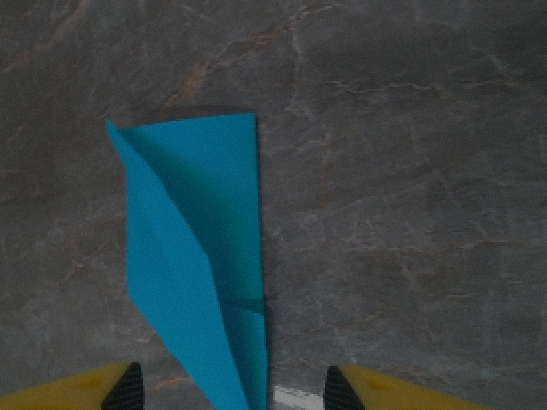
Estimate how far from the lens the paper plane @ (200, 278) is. 19.0 centimeters
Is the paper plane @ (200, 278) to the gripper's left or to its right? left
